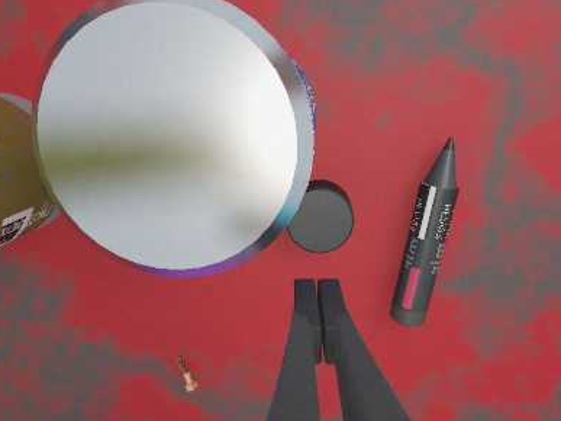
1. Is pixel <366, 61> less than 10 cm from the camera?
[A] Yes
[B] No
[B] No
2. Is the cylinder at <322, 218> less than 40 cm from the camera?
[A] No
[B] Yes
[B] Yes
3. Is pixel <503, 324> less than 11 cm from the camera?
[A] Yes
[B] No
[B] No
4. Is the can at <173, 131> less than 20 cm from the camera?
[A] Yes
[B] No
[A] Yes
